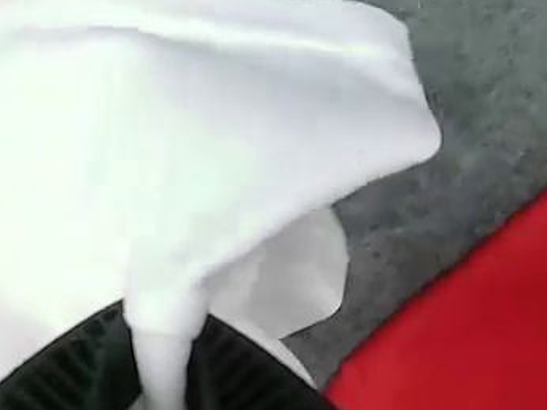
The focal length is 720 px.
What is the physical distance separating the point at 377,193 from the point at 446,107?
0.036m

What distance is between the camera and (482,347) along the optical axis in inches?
10.35

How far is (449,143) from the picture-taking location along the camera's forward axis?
251 millimetres

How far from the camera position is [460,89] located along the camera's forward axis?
0.806ft

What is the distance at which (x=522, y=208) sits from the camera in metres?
0.260

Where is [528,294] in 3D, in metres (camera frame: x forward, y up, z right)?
(0.260, -0.031, 0.088)

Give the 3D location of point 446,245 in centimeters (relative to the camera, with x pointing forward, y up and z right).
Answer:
(26.2, -1.4, 6.0)

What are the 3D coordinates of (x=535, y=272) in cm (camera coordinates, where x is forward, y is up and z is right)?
(25.9, -2.3, 8.9)

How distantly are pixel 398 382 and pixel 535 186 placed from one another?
0.083 m

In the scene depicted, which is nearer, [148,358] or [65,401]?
[65,401]

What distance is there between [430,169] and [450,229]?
0.024 metres

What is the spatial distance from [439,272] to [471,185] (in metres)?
0.033

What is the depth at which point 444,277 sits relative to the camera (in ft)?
0.852

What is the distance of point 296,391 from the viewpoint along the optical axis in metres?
0.107

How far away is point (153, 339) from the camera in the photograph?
0.124 meters

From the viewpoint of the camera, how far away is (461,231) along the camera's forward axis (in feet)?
0.857

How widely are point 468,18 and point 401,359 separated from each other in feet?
0.384

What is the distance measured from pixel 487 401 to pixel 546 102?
0.351 ft

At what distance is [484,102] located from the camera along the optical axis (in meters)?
0.248
